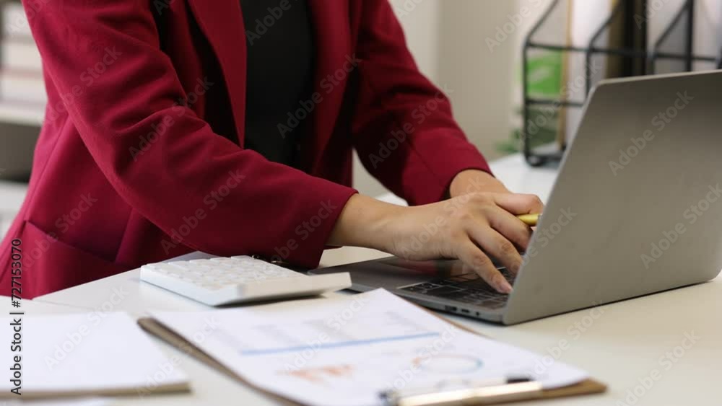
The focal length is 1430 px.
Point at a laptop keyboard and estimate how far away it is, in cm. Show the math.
Location: (463, 290)
Opposite edges: (400, 288), (508, 296)
Size in pixels = sqrt((508 - 400)^2 + (296 - 288)^2) = 108 px
Physical size ≈ 9.4 cm
Depth = focal length * physical size / size in pixels = 1430 * 9.4 / 108 = 124.5 cm
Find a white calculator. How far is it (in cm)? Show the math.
Location: (237, 280)
Opposite edges: (140, 275), (349, 284)
Size in pixels = sqrt((349 - 140)^2 + (284 - 275)^2) = 209 px
Physical size ≈ 17.7 cm
Depth = focal length * physical size / size in pixels = 1430 * 17.7 / 209 = 121.1 cm
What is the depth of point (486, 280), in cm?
123.0
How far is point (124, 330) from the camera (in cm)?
108.4
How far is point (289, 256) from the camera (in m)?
1.332
